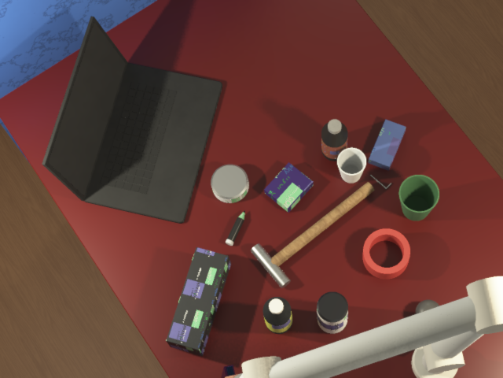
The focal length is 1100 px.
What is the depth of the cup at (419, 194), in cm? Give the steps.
True size ≈ 10.0 cm
Opposite edges: (419, 175), (419, 220)
Size in the image = 220 − 175 = 45 px
Depth = focal length × true size ÷ size in the image = 1100 × 10.0 ÷ 45 = 244.4 cm
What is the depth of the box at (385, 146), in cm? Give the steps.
True size ≈ 11.1 cm
Opposite edges: (377, 166), (395, 123)
Size in the image = √((395 − 377)² + (166 − 123)²) = 47 px
Depth = focal length × true size ÷ size in the image = 1100 × 11.1 ÷ 47 = 259.8 cm
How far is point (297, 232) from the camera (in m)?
2.489
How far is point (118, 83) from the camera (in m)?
2.611
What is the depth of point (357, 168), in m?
2.525
